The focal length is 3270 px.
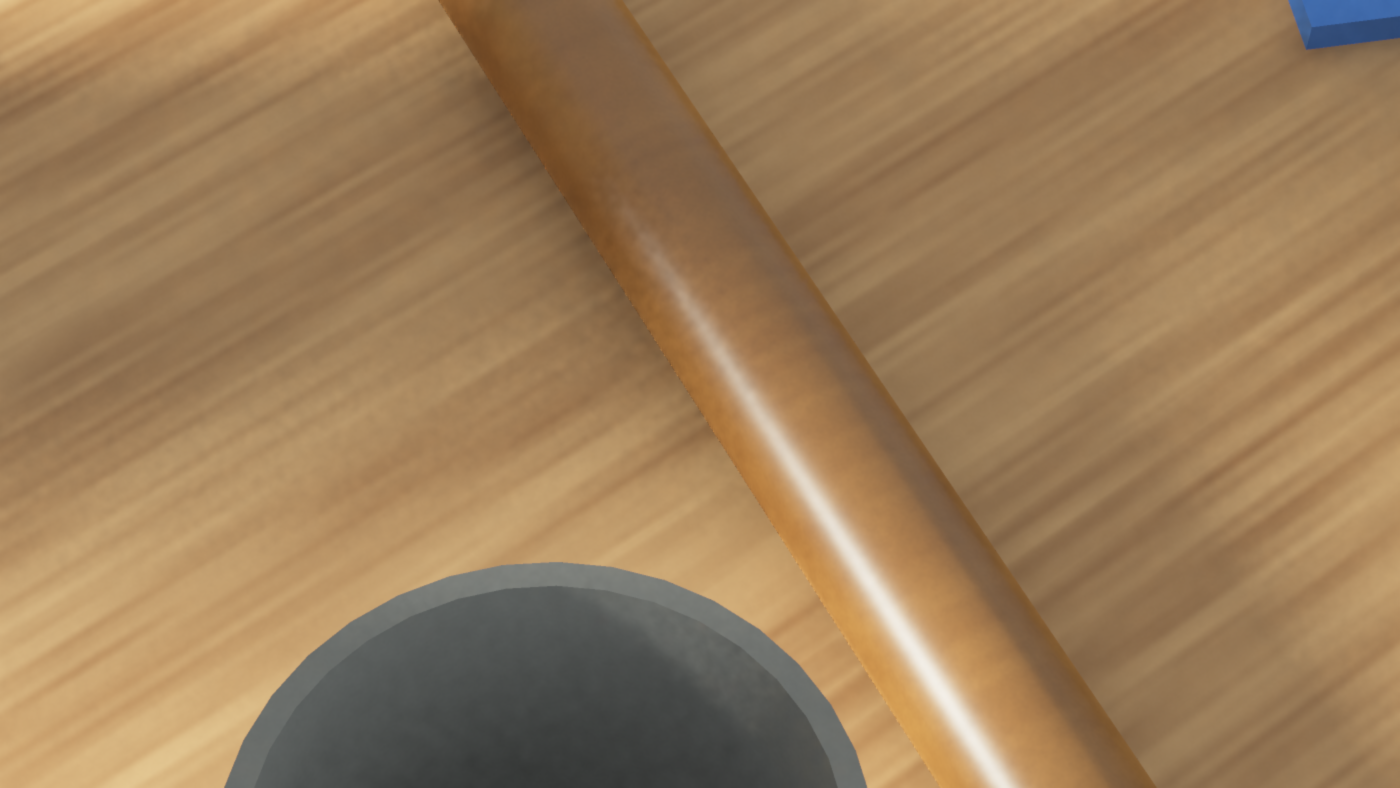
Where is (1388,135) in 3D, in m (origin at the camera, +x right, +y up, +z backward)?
(0.112, 0.042, -0.533)

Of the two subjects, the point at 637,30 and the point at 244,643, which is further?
the point at 637,30

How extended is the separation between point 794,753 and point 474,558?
0.471ft

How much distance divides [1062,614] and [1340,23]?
0.121 m

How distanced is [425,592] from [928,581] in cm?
12.1

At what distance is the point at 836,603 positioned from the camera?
46.4cm

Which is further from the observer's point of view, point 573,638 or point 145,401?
point 145,401

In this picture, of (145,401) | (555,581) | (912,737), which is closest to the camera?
(555,581)

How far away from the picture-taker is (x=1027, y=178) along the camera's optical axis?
527 mm

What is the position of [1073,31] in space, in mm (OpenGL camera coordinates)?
(62, 60, -544)

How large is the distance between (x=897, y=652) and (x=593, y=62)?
111 mm

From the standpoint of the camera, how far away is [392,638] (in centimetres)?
34.9

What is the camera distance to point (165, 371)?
0.503 meters

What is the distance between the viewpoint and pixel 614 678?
36.3 centimetres

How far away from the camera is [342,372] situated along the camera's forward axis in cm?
50.4

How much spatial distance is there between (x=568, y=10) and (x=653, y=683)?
0.581 feet

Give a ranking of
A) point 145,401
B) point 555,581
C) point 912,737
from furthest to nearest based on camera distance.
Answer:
1. point 145,401
2. point 912,737
3. point 555,581

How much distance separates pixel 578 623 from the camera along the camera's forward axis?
35.6cm

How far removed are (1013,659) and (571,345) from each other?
3.82 inches

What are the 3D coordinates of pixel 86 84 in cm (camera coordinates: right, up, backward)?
(-10.0, 5.1, -53.5)

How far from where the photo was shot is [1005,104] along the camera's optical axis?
21.07 inches

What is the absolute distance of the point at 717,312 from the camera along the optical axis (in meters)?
0.481
